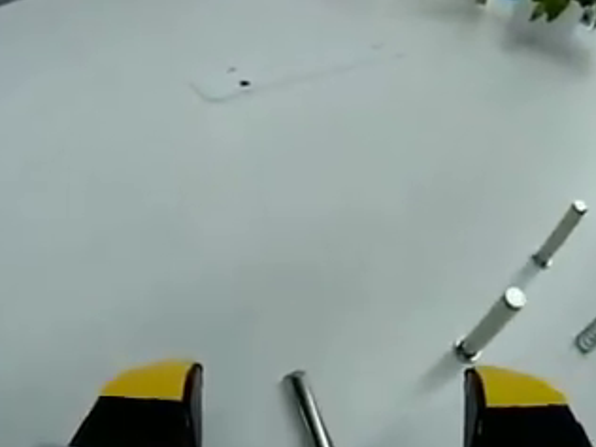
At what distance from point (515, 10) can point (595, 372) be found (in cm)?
72.6

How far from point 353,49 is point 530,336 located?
39.7 centimetres

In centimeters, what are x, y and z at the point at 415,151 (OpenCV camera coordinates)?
(10.2, -6.2, 33.1)

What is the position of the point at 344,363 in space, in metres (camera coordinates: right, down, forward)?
(0.023, 0.074, 0.200)

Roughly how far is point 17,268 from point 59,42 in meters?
0.378

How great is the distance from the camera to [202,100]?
0.353 meters

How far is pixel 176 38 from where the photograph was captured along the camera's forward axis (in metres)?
0.448

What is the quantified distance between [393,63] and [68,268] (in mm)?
419

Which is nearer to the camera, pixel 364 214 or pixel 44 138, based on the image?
pixel 364 214

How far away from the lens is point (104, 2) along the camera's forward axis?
548mm

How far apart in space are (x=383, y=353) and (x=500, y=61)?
0.531 metres

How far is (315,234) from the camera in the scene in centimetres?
25.8

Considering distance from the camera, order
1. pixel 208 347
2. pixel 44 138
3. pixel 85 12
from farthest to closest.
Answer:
pixel 85 12, pixel 44 138, pixel 208 347

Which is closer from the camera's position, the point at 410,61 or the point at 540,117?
the point at 540,117

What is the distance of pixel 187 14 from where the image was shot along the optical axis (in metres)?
0.516

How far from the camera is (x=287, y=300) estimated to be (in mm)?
223

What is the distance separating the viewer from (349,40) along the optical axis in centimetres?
49.3

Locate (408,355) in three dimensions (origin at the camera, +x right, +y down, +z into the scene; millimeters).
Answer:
(58, 73, 204)

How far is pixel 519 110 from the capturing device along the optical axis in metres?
0.416

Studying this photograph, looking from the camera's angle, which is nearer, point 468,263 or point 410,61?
point 468,263

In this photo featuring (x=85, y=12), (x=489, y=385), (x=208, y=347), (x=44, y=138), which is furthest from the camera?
(x=85, y=12)

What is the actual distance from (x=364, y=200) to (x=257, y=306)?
11.5 centimetres

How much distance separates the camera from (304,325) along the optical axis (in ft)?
0.700
